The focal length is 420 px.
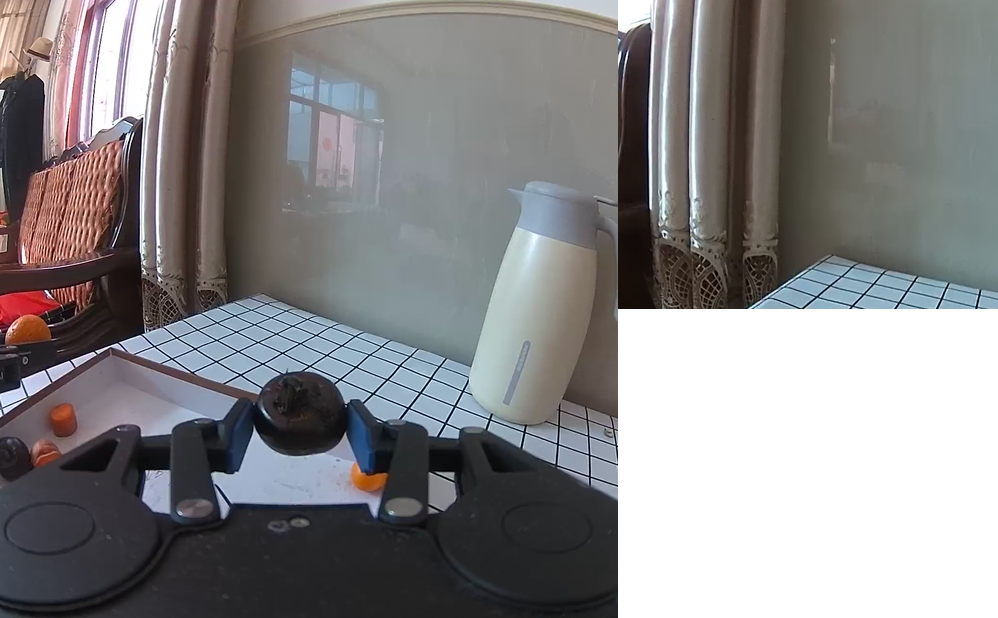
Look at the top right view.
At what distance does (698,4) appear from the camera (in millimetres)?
592

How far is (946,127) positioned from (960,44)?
0.13m

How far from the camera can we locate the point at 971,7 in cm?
57.4

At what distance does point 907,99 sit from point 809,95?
0.16 m

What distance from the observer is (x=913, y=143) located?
62.0cm

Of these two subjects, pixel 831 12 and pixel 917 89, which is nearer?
pixel 917 89

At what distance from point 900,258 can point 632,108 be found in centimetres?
51.3

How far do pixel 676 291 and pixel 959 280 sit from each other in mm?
446

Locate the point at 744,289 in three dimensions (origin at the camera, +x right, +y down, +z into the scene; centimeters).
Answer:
(-10.3, 21.4, 64.7)

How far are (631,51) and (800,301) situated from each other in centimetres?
51.6

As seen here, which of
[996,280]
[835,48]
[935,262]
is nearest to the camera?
[996,280]

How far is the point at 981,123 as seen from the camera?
574mm

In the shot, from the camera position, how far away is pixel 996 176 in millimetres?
566

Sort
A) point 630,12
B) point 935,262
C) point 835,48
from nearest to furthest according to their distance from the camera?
1. point 935,262
2. point 835,48
3. point 630,12

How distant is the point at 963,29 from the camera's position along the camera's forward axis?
0.58 metres

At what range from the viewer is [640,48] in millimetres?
693

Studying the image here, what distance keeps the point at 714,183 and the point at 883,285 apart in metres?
0.28

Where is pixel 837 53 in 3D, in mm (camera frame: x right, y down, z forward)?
(47, -164, 670)

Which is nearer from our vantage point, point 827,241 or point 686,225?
point 686,225

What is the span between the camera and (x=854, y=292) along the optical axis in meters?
0.52

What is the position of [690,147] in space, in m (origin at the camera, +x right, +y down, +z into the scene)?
(-0.170, -0.015, 0.604)

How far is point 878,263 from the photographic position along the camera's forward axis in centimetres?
64.5

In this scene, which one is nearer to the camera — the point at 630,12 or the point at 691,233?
the point at 691,233
